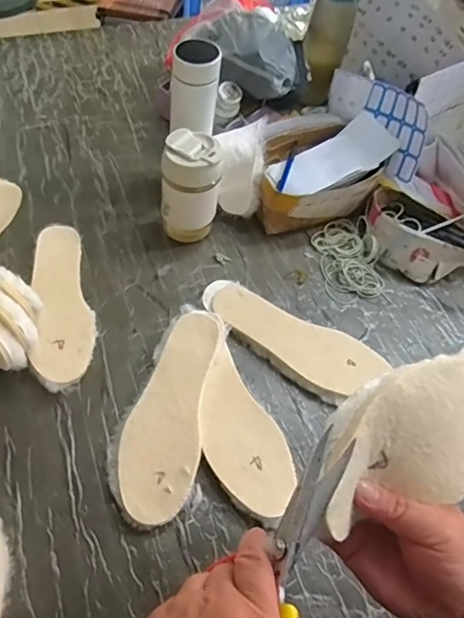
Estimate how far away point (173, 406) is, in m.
0.570
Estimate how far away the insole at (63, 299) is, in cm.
66.6
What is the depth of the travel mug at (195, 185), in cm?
71.8
